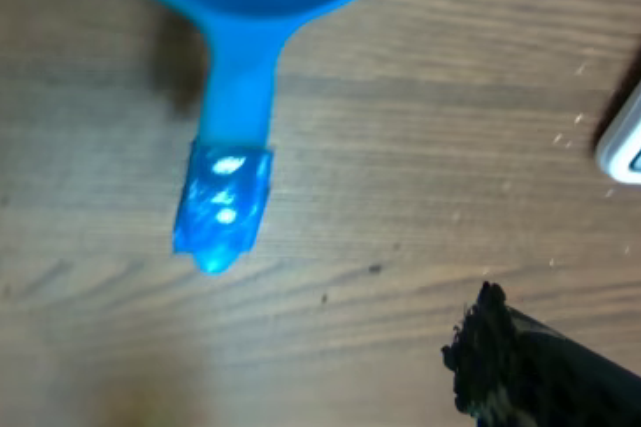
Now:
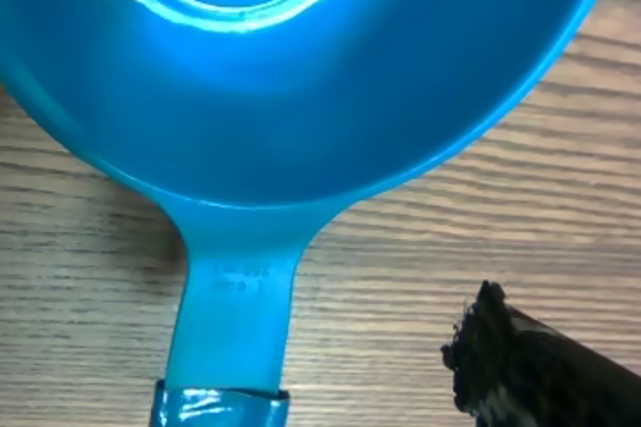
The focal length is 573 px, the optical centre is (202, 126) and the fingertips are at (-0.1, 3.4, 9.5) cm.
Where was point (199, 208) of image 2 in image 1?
[221, 18]
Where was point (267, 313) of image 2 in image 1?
[260, 91]
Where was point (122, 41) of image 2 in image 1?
out of view
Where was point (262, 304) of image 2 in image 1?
[257, 84]
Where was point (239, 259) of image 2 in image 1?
[242, 50]
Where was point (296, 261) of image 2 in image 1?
[277, 52]
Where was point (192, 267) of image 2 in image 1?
[216, 59]
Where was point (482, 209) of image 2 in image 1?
[410, 58]
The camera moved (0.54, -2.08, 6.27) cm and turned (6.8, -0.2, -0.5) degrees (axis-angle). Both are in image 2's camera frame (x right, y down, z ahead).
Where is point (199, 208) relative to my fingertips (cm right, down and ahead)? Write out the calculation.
In image 1: (221, 18)
Lens distortion: small
Corrected for the turn = (221, 18) rotated by (-6.8, 0.2, 0.5) degrees = (223, 87)
Disparity in y = 87 − 208 = -121 px
Pixels from centre = 87 − 126 = -39 px
Depth = (focal length × move down − pixels from centre × move ahead) / disparity = (573 × (-2.08) − (-39) × 6.27) / (-121) = (-1191.84 − (-244.53)) / (-121) = -947.31 / (-121) = 7.8 cm
Right of the camera = (x − centre x) × depth / focal length = (199 − 202) × 7.8 / 573 = 0.0 cm
Down from the camera = (y − centre y) × depth / focal length = (208 − 126) × 7.8 / 573 = 1.1 cm
From the fingertips = (right, down, depth) − fingertips = (0.0, 1.1, 7.8) − (-0.1, 3.4, 9.5) = (0.1, -2.3, -1.7) cm
Would the fingertips close on that exact spot? no
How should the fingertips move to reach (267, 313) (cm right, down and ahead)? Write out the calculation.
In image 1: (260, 91)
Lens distortion: small
Corrected for the turn = (260, 91) rotated by (-6.8, 0.2, 0.5) degrees = (262, 160)
Disparity in y = 160 − 313 = -153 px
Pixels from centre = 160 − 126 = 34 px
Depth = (focal length × move down − pixels from centre × move ahead) / disparity = (573 × (-2.08) − 34 × 6.27) / (-153) = (-1191.84 − 213.18) / (-153) = -1405.02 / (-153) = 9.2 cm
Right of the camera = (x − centre x) × depth / focal length = (267 − 202) × 9.2 / 573 = 1.0 cm
Down from the camera = (y − centre y) × depth / focal length = (313 − 126) × 9.2 / 573 = 3.0 cm
From the fingertips = (right, down, depth) − fingertips = (1.0, 3.0, 9.2) − (-0.1, 3.4, 9.5) = (1.1, -0.4, -0.3) cm
Would the fingertips close on that exact spot? yes
